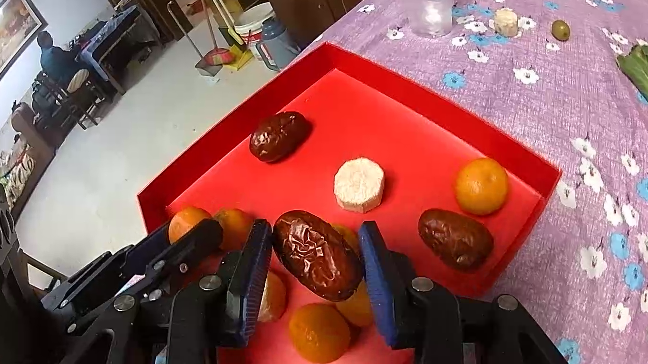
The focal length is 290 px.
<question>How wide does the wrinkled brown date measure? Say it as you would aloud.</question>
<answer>one inch</answer>
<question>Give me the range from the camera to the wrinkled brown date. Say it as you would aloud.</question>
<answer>four inches</answer>
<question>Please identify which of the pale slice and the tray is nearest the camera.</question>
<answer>the tray</answer>
